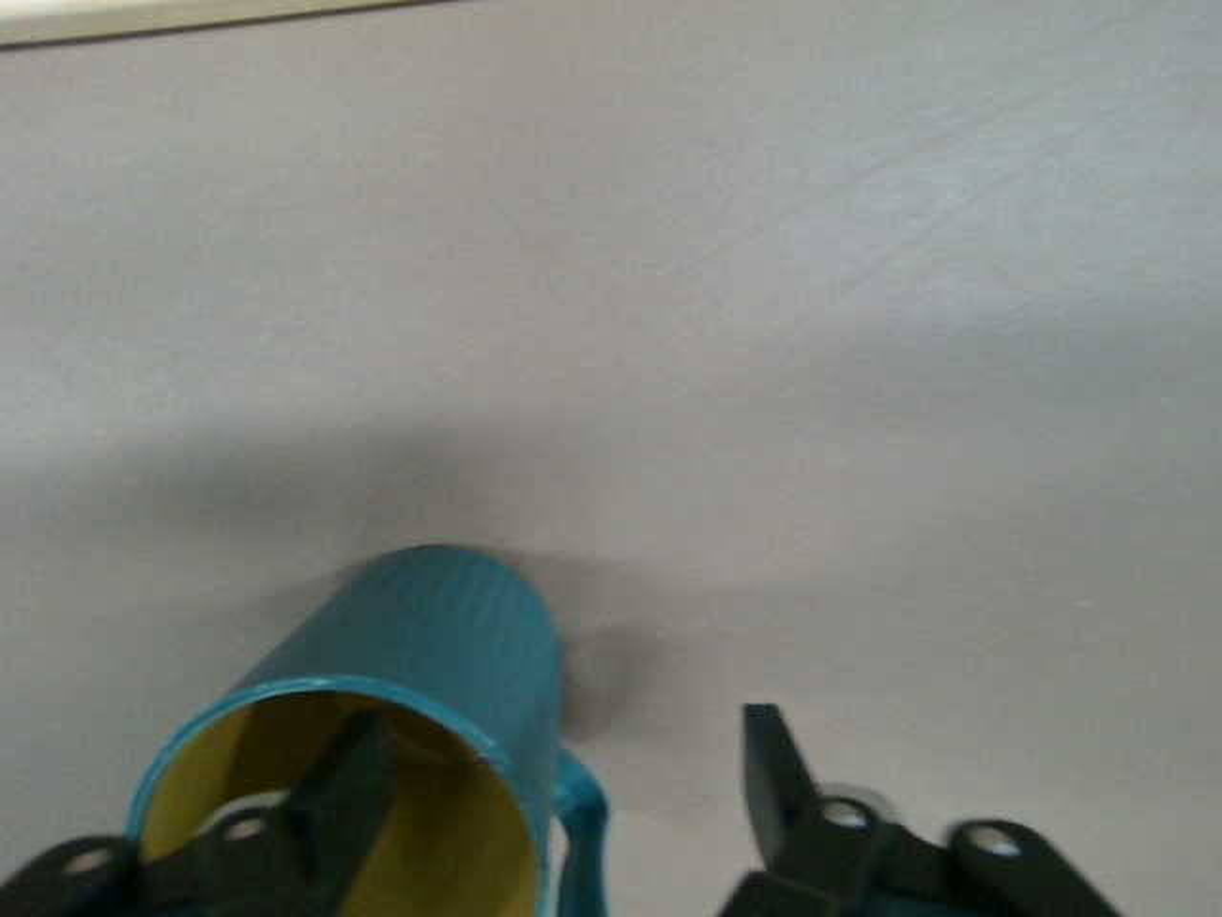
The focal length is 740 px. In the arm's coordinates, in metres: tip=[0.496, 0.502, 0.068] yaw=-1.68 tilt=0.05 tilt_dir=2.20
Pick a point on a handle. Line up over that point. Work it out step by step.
Handle: pixel (581, 841)
Where the gripper would land: (585, 624)
Error right in the image ≈ -0.003 m
Error up in the image ≈ -0.069 m
Image right, in the arm's axes = (cos(yaw), sin(yaw)) = (cos(-1.68), sin(-1.68)) = (-0.109, -0.994)
Image up, in the arm's axes = (-sin(yaw), cos(yaw)) = (0.994, -0.109)
Move = error right · image right + error up · image up = -0.003 · (-0.109, -0.994) + (-0.069) · (0.994, -0.109) = (-0.068, 0.011) m
Goal = tip + move = (0.496, 0.502) + (-0.068, 0.011) = (0.428, 0.513) m
Length of the move = √((-0.068)² + 0.011²) = 0.069 m
Lined up before the move (within 0.02 m)? 0.069 ≥ 0.02, so no
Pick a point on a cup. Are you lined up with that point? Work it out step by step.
Cup: pixel (445, 650)
Where the gripper would land: (585, 624)
Error right in the image ≈ -0.026 m
Error up in the image ≈ 0.019 m, ignoring height (the point only appears below the landing spot because of the viewpoint)
Image right, in the arm's axes = (cos(yaw), sin(yaw)) = (cos(-1.68), sin(-1.68)) = (-0.109, -0.994)
Image up, in the arm's axes = (-sin(yaw), cos(yaw)) = (0.994, -0.109)
Move = error right · image right + error up · image up = -0.026 · (-0.109, -0.994) + 0.019 · (0.994, -0.109) = (0.022, 0.024) m
Goal = tip + move = (0.496, 0.502) + (0.022, 0.024) = (0.518, 0.526) m
Length of the move = √(0.022² + 0.024²) = 0.033 m
Lined up (within 0.02 m)? 0.033 ≥ 0.02, so no
